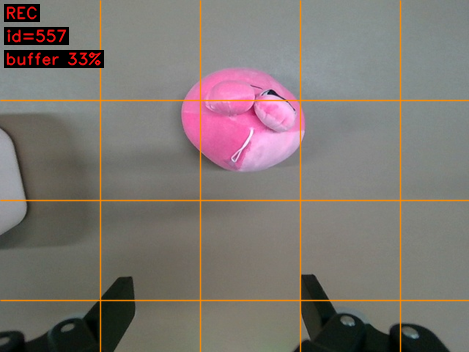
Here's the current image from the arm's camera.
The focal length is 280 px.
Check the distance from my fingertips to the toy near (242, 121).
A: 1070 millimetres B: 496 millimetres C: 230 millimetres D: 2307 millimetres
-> C: 230 millimetres
